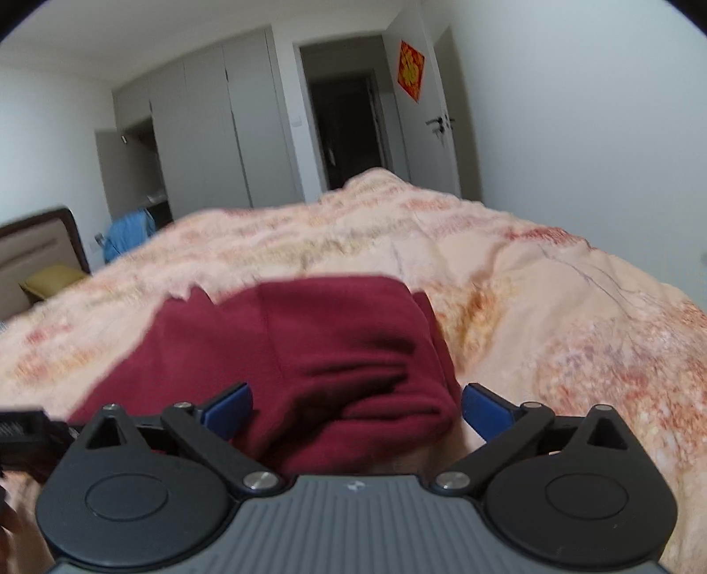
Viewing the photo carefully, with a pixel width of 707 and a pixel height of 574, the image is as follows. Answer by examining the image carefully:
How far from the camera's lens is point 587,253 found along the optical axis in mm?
322

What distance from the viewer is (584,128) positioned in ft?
3.582

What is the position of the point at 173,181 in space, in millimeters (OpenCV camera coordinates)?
(-1740, -1171, 2586)

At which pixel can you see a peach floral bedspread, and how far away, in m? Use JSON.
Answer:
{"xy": [553, 309], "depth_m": 0.223}

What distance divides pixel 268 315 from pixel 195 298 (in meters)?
0.086

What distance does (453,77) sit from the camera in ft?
6.989

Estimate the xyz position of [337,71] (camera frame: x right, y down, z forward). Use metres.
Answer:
(-0.254, -2.901, 3.306)

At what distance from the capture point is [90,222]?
202.2cm

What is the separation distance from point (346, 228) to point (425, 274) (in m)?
0.340

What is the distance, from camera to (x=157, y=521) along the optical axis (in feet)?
0.130

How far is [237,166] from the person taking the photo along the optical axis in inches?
102.95

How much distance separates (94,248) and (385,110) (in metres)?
3.628

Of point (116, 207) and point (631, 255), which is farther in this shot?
point (116, 207)

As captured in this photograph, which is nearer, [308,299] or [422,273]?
[308,299]

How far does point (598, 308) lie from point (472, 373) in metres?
0.120

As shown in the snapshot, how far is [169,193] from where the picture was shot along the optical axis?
2624 millimetres

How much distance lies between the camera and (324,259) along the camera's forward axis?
512 mm
